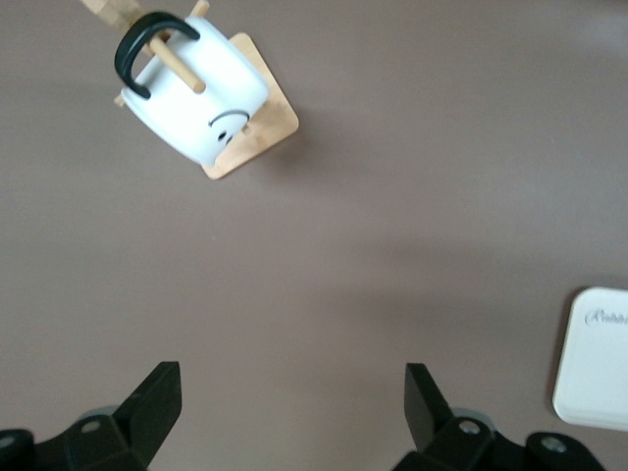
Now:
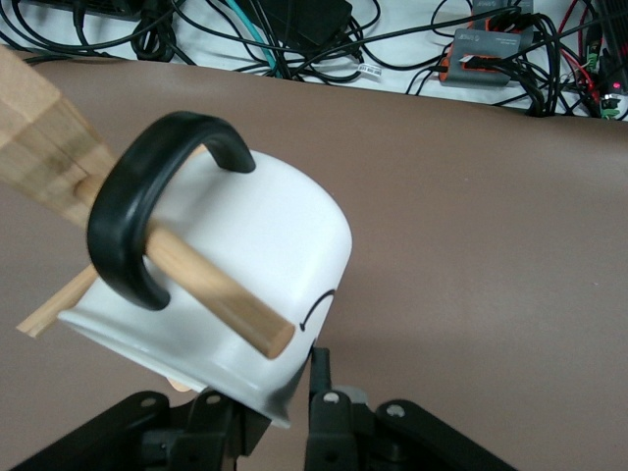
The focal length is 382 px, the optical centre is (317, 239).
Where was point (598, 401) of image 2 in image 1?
[521, 232]
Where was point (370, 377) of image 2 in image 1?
[342, 188]
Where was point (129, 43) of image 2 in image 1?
out of view
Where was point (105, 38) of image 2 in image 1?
out of view
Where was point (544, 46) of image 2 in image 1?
out of view
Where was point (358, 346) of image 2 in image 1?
[337, 165]
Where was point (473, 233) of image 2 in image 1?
[450, 85]
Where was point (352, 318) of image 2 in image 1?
[335, 144]
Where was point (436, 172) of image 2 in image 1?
[428, 27]
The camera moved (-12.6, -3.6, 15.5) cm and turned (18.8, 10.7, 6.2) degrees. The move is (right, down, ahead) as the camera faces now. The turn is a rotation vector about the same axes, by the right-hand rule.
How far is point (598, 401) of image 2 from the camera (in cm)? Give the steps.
Same point in image 1: (521, 232)
Lens distortion: small
Without the rotation = (521, 232) rotated by (-18.8, -10.7, -6.2) degrees = (447, 339)
Disparity in x = 447 − 598 = -151 px
Pixels from centre = 447 − 317 = 130 px
Depth = (focal length × move right − pixels from centre × move ahead) / disparity = (382 × (-12.6) − 130 × 15.5) / (-151) = (-4813.2 − 2015) / (-151) = -6828.2 / (-151) = 45.2 cm
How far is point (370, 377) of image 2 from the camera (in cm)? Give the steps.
Same point in image 1: (342, 188)
Lens distortion: small
Without the rotation = (342, 188) rotated by (-18.8, -10.7, -6.2) degrees = (271, 316)
Disparity in x = 271 − 370 = -99 px
Pixels from centre = 271 − 317 = -46 px
Depth = (focal length × move right − pixels from centre × move ahead) / disparity = (382 × (-12.6) − (-46) × 15.5) / (-99) = (-4813.2 − (-713)) / (-99) = -4100.2 / (-99) = 41.4 cm
